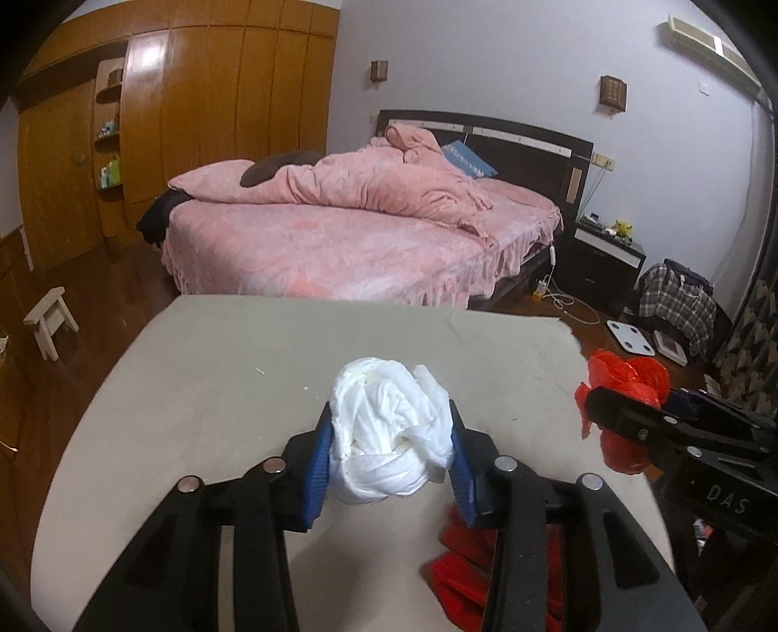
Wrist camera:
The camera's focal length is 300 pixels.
The white bag measures 41mm across.
